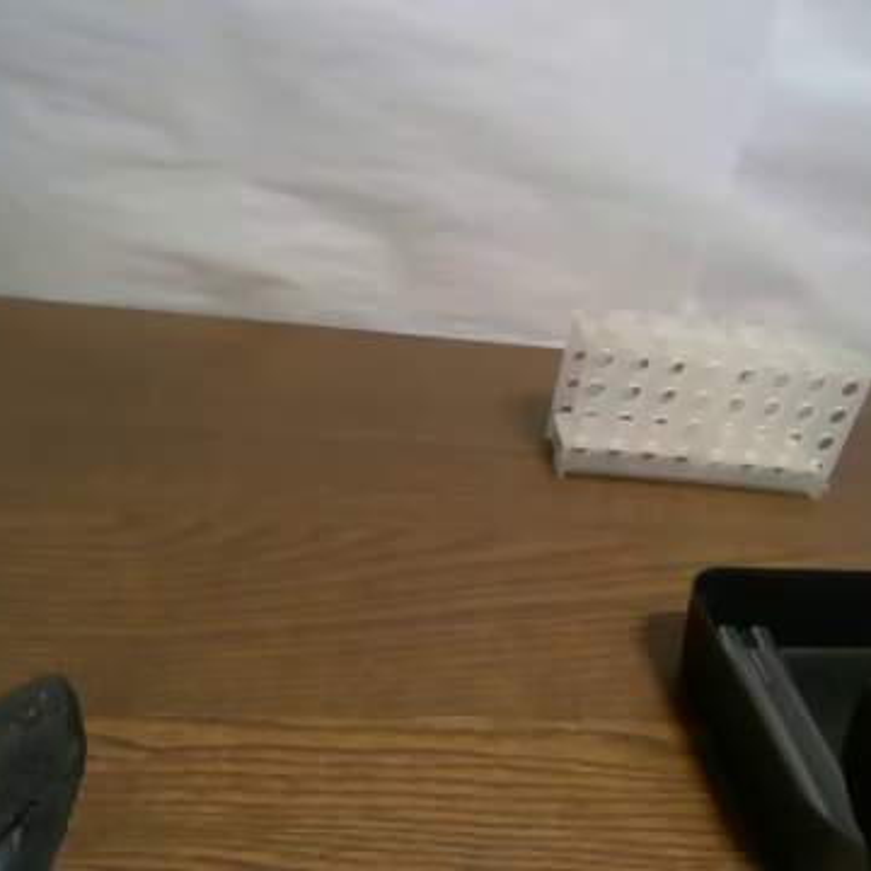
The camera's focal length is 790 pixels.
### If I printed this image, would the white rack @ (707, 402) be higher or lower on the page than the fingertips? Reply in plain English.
The white rack @ (707, 402) is higher in the image.

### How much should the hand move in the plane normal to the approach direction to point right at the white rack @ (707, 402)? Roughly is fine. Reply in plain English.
It's 13 centimetres right and 13 centimetres down.

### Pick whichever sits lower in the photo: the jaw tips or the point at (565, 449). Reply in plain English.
The jaw tips are lower in the photo.

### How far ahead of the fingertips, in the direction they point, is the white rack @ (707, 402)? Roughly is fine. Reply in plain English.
About 39 centimetres.

